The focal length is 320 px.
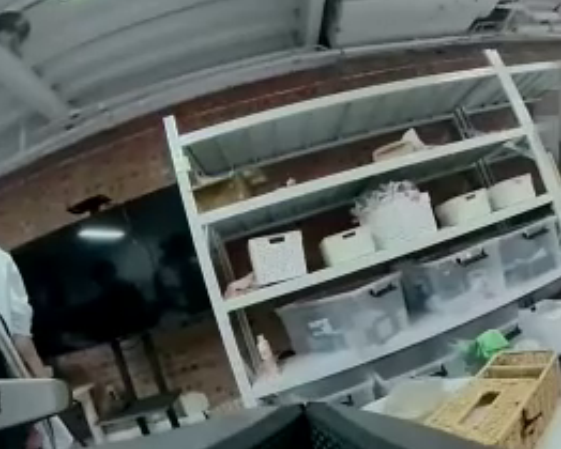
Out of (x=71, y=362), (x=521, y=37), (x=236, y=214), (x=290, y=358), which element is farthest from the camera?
(x=521, y=37)

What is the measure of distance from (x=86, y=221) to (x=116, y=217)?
193mm

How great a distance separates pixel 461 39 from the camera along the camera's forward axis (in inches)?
90.31

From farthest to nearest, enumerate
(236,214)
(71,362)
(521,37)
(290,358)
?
(521,37) → (71,362) → (290,358) → (236,214)

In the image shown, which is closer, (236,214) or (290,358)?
(236,214)

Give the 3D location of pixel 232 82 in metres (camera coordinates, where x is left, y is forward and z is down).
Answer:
(0.363, 2.322, -1.056)

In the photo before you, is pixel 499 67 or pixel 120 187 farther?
pixel 120 187

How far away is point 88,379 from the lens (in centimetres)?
196.8

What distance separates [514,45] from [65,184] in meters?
4.091

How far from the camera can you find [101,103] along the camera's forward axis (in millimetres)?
2189

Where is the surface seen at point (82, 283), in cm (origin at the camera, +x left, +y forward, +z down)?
(111.6, 166.9, 31.5)

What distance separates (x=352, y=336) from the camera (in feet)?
4.588

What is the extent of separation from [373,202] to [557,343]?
123.7 centimetres

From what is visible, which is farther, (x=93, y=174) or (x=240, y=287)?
(x=93, y=174)

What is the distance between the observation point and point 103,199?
1819mm

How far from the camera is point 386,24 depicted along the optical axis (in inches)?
82.55

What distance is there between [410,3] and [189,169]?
185.5 cm

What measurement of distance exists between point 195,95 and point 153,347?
5.786ft

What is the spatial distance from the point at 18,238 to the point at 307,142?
2.313 meters

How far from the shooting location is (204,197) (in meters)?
1.537

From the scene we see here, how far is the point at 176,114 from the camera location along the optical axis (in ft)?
7.610

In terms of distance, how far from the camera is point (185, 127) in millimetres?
2299

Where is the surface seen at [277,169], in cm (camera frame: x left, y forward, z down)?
(2.4, 220.4, -37.3)
